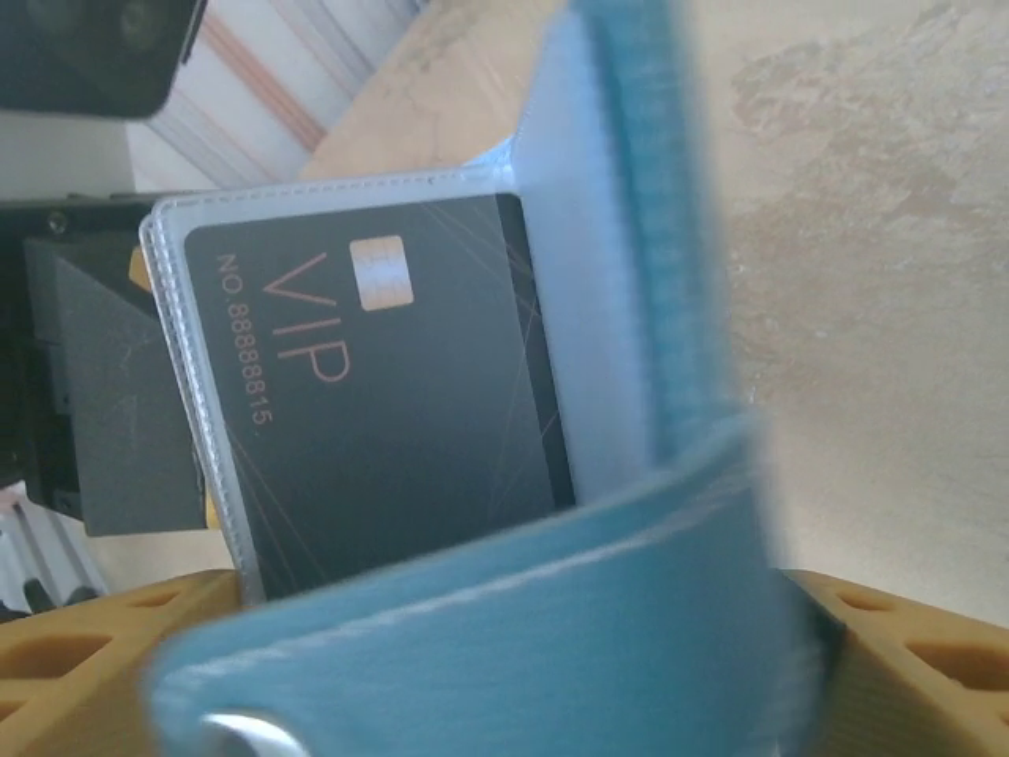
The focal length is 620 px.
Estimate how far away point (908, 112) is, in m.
0.347
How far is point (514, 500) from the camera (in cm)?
10.3
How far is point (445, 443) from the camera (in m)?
0.099
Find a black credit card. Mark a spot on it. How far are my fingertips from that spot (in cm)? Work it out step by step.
Where the fingertips would meet: at (505, 598), depth ≈ 9.4 cm
Black credit card: at (396, 410), depth ≈ 9.6 cm
Ahead = object depth - fingertip depth = 9.6 - 9.4 = 0.2 cm
Right of the fingertips ≈ -1.7 cm
Down from the fingertips ≈ -2.8 cm
Distance = sqrt(ahead^2 + right^2 + down^2) = sqrt(0.2^2 + (-1.7)^2 + (-2.8)^2) = 3.3 cm
